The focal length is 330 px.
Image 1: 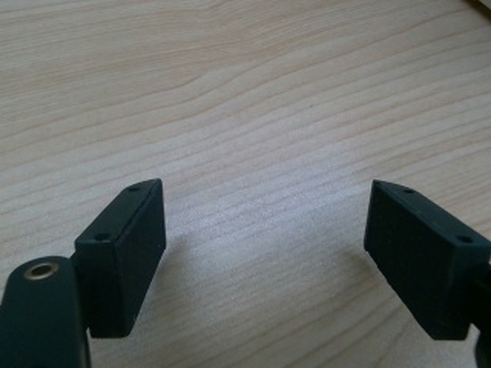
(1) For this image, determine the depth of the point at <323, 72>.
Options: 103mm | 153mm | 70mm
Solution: 153mm
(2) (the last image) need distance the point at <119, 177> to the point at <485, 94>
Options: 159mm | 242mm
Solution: 159mm
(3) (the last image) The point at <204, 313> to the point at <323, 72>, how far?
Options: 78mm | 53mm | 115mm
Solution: 115mm
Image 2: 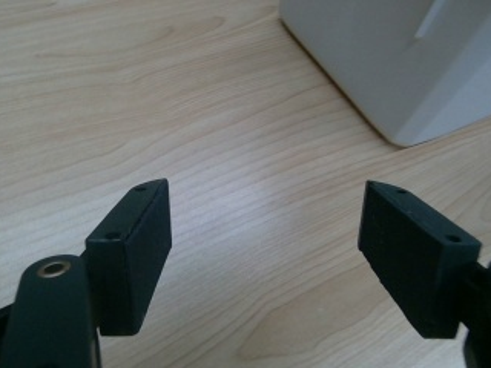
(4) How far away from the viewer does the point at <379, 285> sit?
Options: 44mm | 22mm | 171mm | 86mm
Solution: 171mm
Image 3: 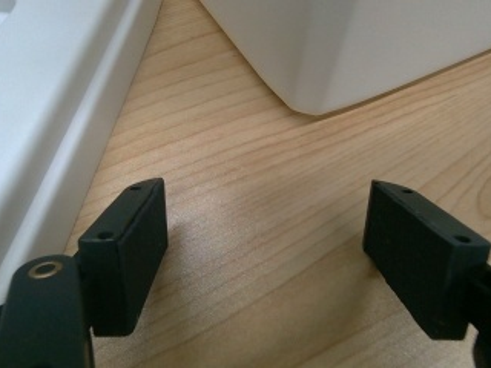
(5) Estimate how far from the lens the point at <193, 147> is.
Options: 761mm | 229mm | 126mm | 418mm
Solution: 126mm
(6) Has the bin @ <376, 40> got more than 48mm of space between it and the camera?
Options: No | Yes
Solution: Yes
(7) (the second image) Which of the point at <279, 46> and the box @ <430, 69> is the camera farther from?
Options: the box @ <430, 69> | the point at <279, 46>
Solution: the point at <279, 46>
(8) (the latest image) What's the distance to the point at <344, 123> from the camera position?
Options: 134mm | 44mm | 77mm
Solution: 134mm
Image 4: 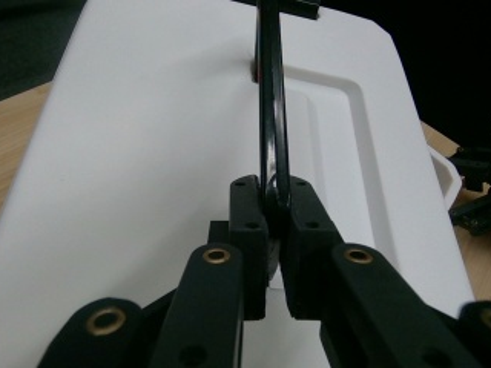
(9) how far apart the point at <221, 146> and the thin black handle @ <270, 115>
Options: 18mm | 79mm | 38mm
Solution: 79mm
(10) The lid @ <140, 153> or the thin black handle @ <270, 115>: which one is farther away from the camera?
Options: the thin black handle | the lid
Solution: the lid
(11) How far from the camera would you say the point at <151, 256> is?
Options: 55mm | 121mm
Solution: 121mm
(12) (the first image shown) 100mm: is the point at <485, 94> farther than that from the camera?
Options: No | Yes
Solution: Yes
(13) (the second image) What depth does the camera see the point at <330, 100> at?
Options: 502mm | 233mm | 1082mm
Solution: 233mm
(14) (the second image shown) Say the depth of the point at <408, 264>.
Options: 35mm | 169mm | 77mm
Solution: 77mm
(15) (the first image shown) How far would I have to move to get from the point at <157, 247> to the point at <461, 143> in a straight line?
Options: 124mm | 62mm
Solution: 124mm
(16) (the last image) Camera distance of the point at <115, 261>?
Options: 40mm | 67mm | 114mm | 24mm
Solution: 114mm
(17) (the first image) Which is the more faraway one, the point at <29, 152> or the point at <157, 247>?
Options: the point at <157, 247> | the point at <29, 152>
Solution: the point at <29, 152>
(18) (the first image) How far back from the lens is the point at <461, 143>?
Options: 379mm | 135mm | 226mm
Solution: 135mm
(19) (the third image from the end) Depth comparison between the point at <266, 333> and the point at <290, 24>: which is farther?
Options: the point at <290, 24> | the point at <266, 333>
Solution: the point at <290, 24>
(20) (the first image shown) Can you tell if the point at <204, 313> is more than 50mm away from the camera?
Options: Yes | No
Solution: Yes
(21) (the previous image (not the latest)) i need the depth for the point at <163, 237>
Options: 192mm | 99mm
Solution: 99mm
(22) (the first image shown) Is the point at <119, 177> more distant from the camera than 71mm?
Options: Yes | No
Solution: Yes
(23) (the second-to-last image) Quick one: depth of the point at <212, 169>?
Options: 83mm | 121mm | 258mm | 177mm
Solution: 121mm
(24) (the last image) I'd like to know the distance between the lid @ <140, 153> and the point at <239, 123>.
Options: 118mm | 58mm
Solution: 58mm
